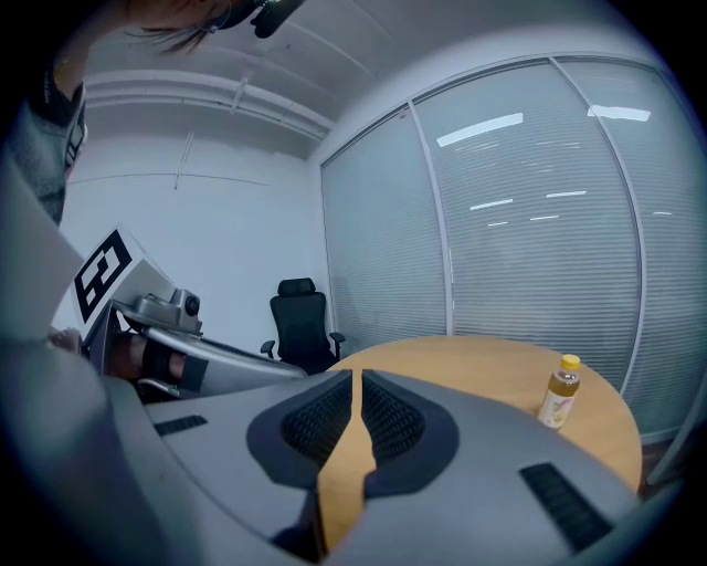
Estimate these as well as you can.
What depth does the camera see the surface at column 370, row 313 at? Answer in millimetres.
1282 millimetres

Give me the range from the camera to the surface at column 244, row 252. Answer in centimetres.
128.8 centimetres

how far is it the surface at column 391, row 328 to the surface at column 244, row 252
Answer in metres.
1.373 metres

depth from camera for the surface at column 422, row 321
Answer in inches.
39.3 inches

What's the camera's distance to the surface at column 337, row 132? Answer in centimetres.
131.4 centimetres

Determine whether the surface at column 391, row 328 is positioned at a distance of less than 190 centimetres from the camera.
Yes

